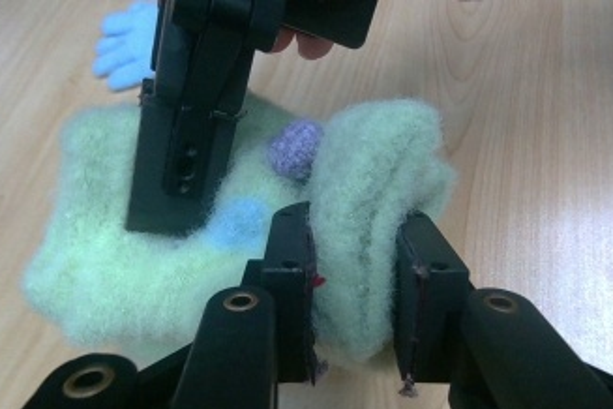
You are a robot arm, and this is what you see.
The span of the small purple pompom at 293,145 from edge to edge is twelve millimetres.
